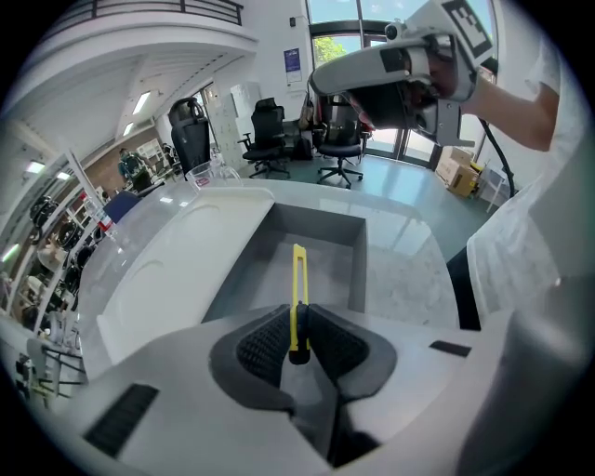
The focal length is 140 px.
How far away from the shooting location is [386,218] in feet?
0.787

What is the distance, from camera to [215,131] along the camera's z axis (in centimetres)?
261.8

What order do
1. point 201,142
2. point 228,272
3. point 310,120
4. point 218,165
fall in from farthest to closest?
point 310,120
point 201,142
point 218,165
point 228,272

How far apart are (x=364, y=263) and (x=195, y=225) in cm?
20.0

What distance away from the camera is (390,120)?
4.49 inches

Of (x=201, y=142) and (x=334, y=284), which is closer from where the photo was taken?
(x=334, y=284)

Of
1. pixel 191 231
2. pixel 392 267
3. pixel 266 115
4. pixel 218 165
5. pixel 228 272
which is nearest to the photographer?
pixel 228 272

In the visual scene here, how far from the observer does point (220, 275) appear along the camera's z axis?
109 mm

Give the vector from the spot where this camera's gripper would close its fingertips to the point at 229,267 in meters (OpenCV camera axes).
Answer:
(-0.067, -0.028, 0.005)

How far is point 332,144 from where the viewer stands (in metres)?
1.481

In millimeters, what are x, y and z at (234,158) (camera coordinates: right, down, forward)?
(-1519, -1967, 3014)

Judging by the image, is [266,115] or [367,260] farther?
[266,115]

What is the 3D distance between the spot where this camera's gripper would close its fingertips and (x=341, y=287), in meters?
0.068

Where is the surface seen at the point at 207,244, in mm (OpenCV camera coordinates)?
(-94, 6, 134)

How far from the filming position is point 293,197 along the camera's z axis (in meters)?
0.308

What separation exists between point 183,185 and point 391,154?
11.168ft

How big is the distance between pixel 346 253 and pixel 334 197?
0.153m

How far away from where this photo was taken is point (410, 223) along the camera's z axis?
0.227 m

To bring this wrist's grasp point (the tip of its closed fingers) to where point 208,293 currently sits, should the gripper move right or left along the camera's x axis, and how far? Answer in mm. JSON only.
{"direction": "left", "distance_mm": 79}

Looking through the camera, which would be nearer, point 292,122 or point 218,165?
point 218,165

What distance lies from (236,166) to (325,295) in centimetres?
385.9

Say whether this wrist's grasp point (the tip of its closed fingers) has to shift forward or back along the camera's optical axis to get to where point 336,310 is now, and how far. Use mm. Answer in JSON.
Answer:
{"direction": "back", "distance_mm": 23}

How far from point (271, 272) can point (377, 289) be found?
0.453 ft

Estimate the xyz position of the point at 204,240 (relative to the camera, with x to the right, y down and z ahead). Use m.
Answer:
(-0.102, 0.002, 0.138)

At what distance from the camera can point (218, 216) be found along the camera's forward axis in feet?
0.538

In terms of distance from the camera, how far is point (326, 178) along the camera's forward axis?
6.337ft

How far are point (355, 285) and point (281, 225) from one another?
0.133 m
